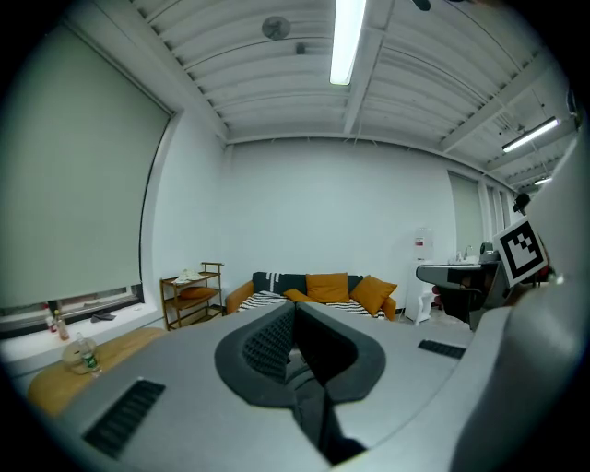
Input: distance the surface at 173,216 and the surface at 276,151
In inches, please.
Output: 84.2 inches
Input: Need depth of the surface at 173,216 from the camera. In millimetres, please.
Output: 1483 millimetres
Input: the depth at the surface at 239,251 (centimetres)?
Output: 241.5 centimetres
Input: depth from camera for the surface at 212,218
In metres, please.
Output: 2.338 metres
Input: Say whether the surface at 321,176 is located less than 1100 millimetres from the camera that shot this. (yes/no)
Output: No
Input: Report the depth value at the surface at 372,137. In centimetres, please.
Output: 221.0 centimetres
